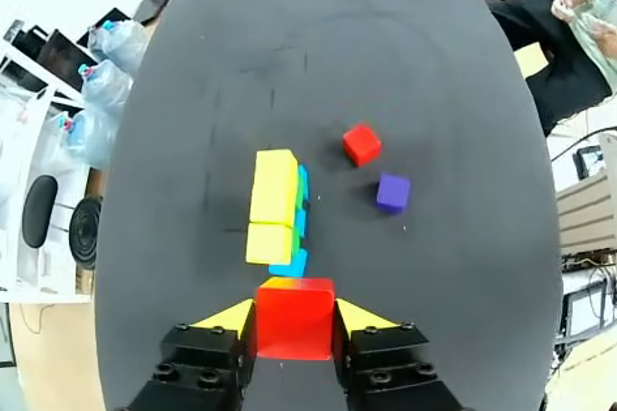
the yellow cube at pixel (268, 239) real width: 3.6 cm
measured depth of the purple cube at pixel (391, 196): 26.0 cm
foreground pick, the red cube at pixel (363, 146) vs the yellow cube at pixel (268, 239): the yellow cube
